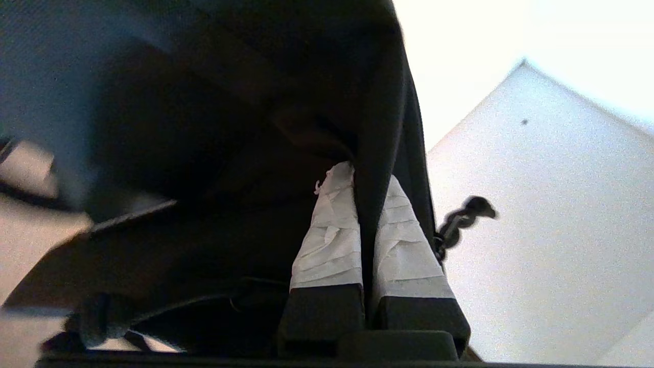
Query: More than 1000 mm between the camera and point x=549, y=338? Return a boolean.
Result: false
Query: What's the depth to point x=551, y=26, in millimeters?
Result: 624
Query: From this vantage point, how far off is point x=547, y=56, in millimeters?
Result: 680
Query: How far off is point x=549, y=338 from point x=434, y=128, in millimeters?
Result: 427
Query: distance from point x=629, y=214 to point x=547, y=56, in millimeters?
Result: 343
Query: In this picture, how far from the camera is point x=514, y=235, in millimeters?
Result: 628
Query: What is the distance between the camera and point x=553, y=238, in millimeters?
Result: 610
